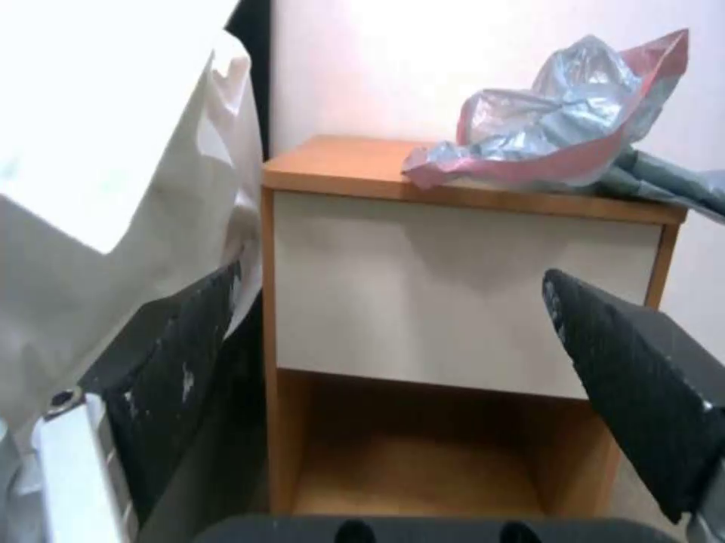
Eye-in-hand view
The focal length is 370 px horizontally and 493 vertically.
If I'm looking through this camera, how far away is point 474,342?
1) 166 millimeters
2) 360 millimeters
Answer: 2
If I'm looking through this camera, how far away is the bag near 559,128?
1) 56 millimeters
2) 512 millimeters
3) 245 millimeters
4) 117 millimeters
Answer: 3
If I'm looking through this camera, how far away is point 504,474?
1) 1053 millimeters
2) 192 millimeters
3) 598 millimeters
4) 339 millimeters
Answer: 3
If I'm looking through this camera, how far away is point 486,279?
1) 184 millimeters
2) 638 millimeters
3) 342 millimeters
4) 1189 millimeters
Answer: 3
